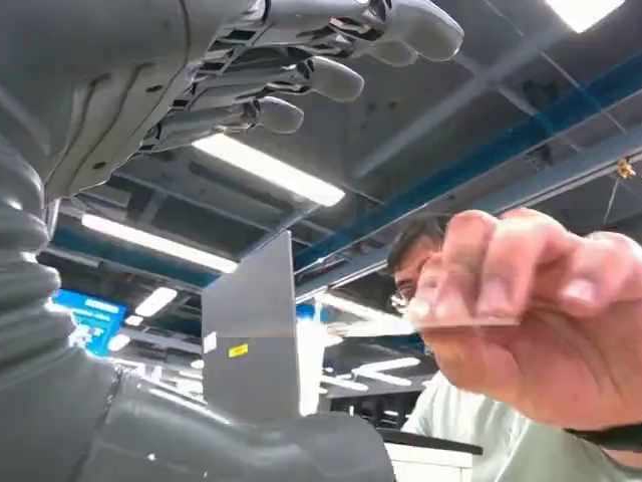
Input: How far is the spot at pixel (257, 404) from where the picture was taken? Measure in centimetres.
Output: 58.5 cm, roughly.
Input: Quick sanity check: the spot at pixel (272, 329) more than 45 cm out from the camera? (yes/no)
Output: yes
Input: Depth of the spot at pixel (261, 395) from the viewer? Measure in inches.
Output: Roughly 22.9 in.
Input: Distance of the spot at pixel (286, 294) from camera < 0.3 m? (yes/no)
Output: no
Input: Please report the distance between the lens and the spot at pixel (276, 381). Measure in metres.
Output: It's about 0.559 m away.
